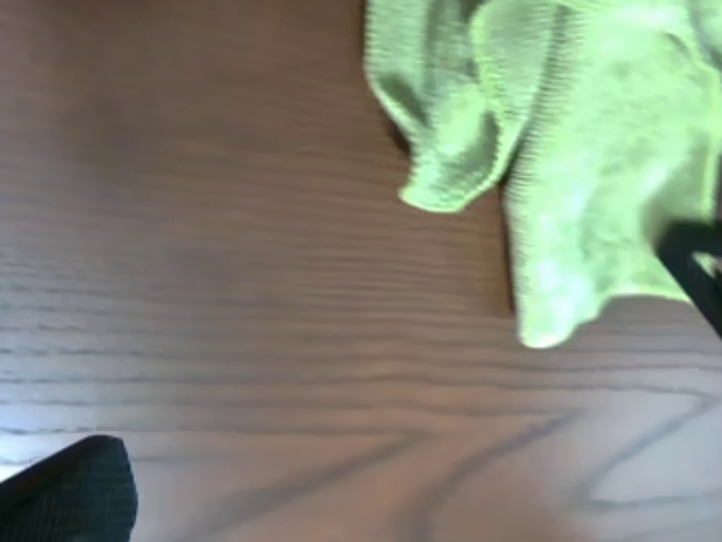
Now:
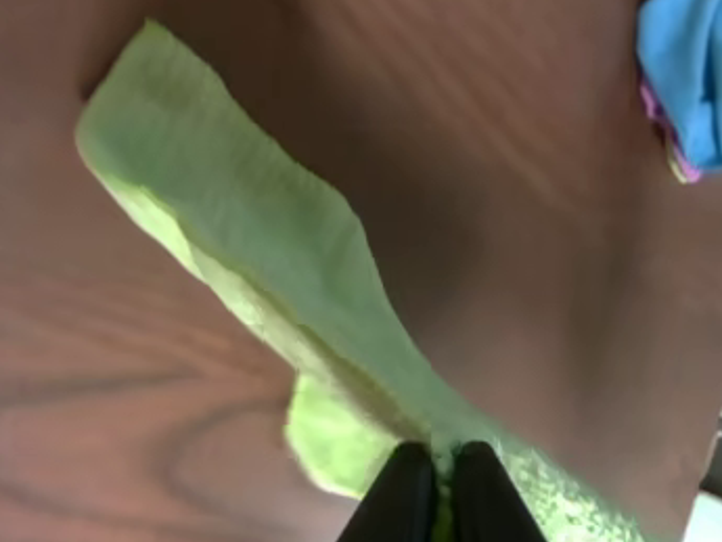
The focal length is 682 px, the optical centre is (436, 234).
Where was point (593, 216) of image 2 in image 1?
out of view
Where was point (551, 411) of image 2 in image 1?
out of view
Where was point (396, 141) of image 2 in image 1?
hidden
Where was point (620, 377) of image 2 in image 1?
out of view
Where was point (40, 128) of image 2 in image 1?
[177, 210]
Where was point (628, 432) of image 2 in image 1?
out of view
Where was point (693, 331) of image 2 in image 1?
out of view
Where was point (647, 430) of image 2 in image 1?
out of view
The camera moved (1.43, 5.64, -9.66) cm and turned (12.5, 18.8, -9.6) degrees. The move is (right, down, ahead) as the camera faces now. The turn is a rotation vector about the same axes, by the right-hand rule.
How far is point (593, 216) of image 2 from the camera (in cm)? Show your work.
Match in image 1: out of view, so can't triangulate
Estimated depth ≈ 58.4 cm
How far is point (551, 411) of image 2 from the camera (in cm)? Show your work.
Match in image 1: out of view, so can't triangulate
Estimated depth ≈ 59.4 cm
